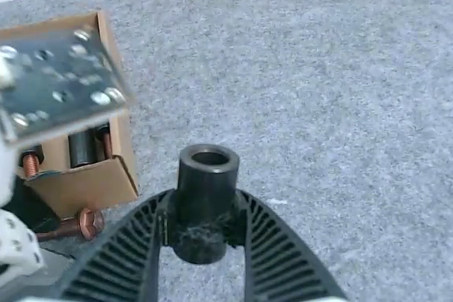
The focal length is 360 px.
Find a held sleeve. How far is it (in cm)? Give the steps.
Pixel: (208, 194)
Edge pixels: (175, 197), (238, 212)
Apparent size = √((238 - 175)² + (212 - 197)²) = 65 px
Physical size ≈ 2.0 cm
Distance = focal length × physical size / apparent size = 360 × 2.0 / 65 = 11.1 cm
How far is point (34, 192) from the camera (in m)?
0.203
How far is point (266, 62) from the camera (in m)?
0.322
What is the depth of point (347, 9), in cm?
36.6
